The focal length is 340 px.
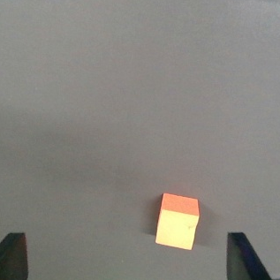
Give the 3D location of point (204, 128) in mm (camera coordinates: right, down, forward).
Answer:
(106, -19, 564)

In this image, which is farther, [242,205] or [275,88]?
[242,205]

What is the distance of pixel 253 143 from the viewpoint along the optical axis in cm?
56.2

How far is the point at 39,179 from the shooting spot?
623 mm

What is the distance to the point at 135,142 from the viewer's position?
58.4cm

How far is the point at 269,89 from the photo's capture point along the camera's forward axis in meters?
0.536

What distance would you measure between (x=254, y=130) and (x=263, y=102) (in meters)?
0.048

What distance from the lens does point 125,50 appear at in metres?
0.544

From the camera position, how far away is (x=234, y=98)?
0.546 metres

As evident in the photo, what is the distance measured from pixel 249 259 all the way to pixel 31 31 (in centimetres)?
52.9

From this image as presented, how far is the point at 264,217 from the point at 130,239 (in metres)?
0.240

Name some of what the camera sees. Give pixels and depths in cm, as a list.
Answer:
- orange block (177, 220): 54.6 cm

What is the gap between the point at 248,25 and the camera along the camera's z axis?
0.514m

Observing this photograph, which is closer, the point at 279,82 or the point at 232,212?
the point at 279,82

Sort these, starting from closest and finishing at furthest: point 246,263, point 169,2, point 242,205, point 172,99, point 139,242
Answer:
point 246,263 < point 169,2 < point 172,99 < point 242,205 < point 139,242

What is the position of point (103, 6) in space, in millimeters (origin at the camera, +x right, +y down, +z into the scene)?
(-57, -211, 530)

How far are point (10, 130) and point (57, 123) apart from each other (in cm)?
8.6

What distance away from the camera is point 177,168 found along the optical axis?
58.8 cm
